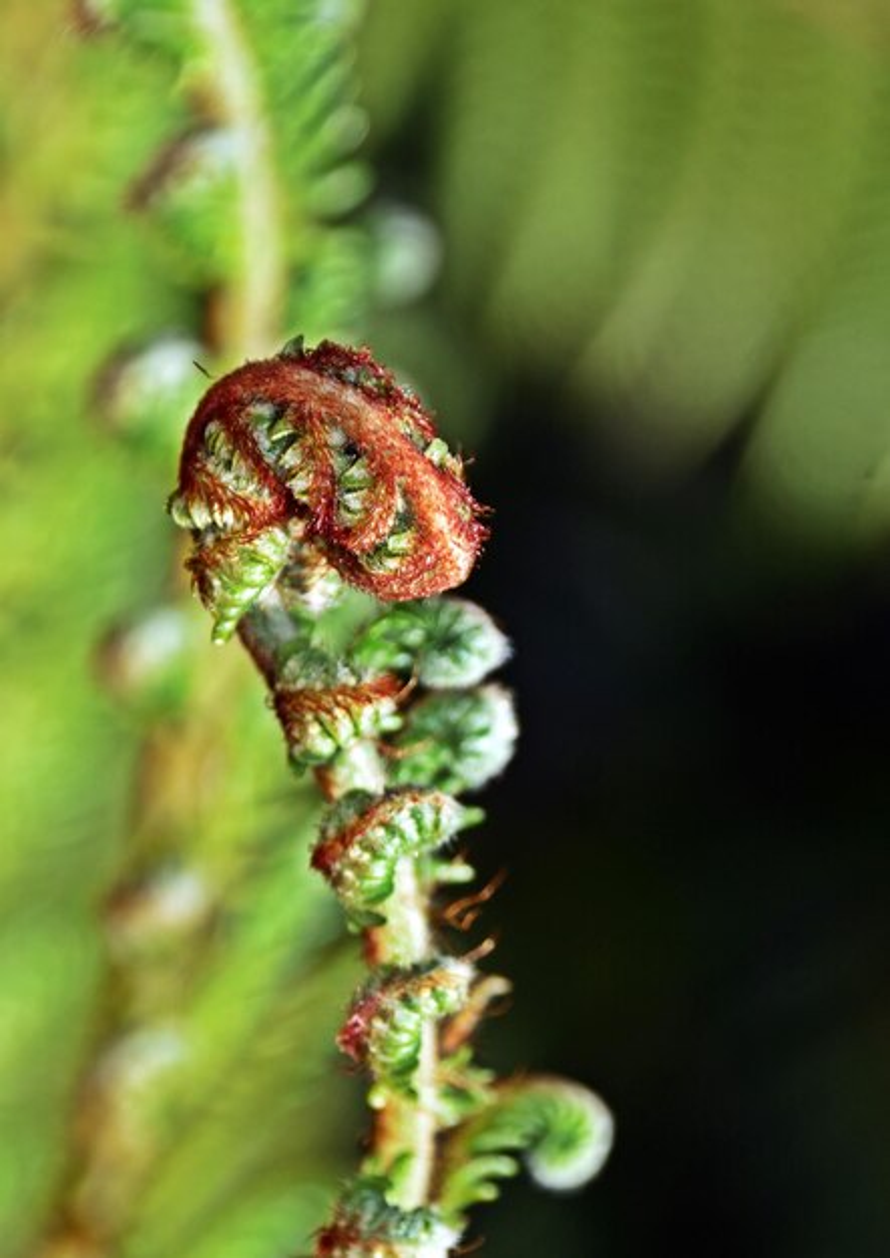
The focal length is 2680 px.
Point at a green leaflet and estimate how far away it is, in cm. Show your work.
Pixel: (533, 1134)
Edges: (447, 1174), (605, 1108)
Size in the image = sqrt((605 - 447)^2 + (1174 - 1108)^2) = 171 px
Actual size ≈ 1.9 cm
Depth = focal length * actual size / size in the image = 2680 * 1.9 / 171 = 29.8 cm
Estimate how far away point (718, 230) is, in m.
0.363
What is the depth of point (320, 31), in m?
0.294
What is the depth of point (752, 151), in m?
0.356
